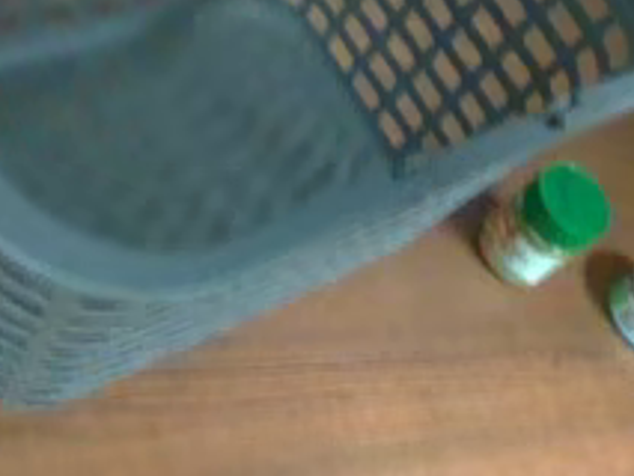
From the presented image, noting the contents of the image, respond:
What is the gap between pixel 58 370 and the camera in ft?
1.50

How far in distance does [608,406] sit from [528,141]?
391 millimetres

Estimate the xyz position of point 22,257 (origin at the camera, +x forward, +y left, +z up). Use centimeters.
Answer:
(29.4, 8.9, -0.6)

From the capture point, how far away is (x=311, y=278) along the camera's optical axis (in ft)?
1.96

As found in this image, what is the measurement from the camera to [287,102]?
0.72 m

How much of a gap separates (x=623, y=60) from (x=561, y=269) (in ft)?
0.86

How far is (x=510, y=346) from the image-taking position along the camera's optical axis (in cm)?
74.1

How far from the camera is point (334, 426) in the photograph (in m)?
0.64

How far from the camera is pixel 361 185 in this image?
371 millimetres

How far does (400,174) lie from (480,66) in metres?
0.30

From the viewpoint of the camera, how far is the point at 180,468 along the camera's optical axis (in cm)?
57.8

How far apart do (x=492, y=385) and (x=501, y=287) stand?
3.48 inches

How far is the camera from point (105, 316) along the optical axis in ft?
1.23

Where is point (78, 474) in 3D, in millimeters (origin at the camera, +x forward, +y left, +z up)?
(551, 137, -137)

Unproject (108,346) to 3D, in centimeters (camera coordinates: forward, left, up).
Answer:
(43.4, 9.3, -4.9)

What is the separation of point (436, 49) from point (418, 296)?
18.0cm

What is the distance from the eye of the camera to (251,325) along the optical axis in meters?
0.65
